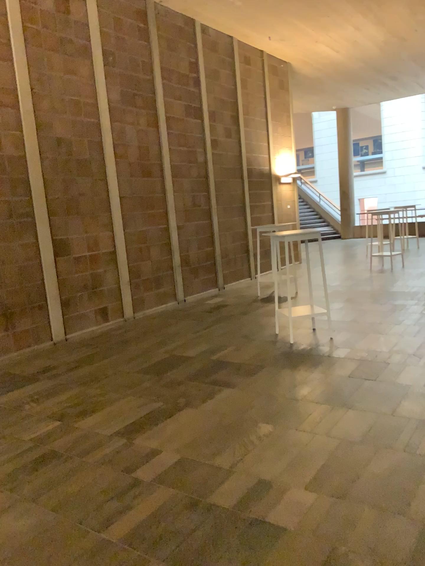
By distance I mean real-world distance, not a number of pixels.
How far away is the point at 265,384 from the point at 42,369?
2.30 meters

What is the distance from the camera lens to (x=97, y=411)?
12.1 ft

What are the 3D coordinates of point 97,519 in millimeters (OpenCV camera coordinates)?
(-573, 1179, 2342)

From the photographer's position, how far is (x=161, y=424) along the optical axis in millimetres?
3348

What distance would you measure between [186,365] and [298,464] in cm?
208

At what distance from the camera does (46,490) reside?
2631mm

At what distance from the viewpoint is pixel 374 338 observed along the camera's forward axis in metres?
4.86

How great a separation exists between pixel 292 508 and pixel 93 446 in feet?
4.67

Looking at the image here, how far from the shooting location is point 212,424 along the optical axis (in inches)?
129

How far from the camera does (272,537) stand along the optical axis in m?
2.11

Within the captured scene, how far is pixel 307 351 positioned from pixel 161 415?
1798 mm

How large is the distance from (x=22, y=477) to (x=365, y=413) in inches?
87.9

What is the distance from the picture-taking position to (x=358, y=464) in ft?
8.63

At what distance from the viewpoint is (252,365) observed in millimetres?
4453

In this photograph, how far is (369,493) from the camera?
2369 millimetres

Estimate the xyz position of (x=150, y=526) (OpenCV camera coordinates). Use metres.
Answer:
(-0.30, 1.17, 2.26)

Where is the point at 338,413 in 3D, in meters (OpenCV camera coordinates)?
(0.87, 0.92, 3.28)
